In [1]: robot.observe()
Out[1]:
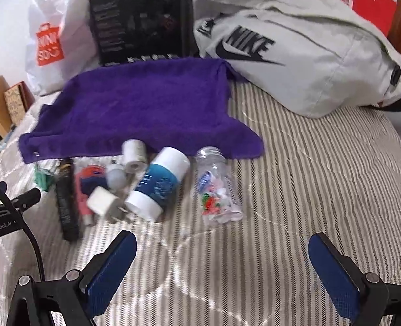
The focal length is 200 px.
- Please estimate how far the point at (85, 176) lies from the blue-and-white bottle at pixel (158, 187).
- It comes to 0.100 m.
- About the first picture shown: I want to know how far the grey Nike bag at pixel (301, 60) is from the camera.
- 0.229 m from the camera.
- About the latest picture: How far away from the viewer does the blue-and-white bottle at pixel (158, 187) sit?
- I'd estimate 0.190 m.
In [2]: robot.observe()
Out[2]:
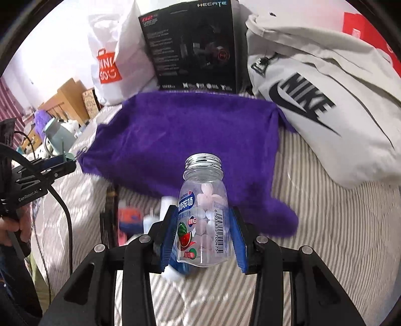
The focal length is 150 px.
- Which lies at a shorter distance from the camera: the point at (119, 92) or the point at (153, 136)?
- The point at (153, 136) is closest.
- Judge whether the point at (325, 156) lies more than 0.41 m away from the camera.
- no
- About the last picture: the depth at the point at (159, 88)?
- 0.379 m, roughly.
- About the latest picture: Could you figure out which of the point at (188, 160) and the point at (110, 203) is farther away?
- The point at (110, 203) is more distant.
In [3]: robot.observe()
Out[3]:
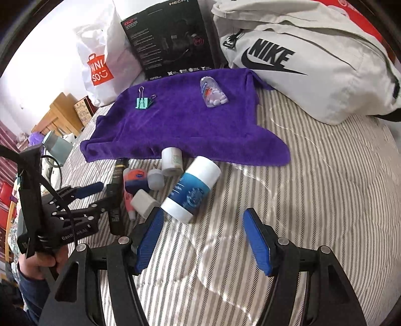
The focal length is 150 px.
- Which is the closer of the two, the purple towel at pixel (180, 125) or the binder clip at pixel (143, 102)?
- Going with the purple towel.
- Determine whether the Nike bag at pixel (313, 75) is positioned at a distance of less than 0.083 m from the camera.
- no
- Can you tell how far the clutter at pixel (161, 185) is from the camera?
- Its depth is about 0.200 m.
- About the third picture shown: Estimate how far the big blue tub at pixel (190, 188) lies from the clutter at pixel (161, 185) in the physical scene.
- Roughly 0.058 m in a straight line.
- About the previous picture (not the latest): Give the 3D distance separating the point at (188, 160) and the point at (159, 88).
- Somewhere around 0.360 m.
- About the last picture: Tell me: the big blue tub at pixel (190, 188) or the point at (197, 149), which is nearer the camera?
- The closer one is the big blue tub at pixel (190, 188).
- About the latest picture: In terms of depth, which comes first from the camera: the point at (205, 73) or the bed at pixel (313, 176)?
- The bed at pixel (313, 176) is closest.
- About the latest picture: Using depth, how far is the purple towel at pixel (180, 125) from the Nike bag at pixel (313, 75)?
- 0.235 m or so.
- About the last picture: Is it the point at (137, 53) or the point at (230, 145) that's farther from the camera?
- It's the point at (137, 53).
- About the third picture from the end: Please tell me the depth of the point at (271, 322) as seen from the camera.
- Around 0.129 m.
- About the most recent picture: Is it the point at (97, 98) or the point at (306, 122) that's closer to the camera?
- The point at (306, 122) is nearer the lens.
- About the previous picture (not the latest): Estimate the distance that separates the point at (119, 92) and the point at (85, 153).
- About 0.207 m.
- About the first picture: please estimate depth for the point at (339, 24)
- Estimated at 0.173 m.
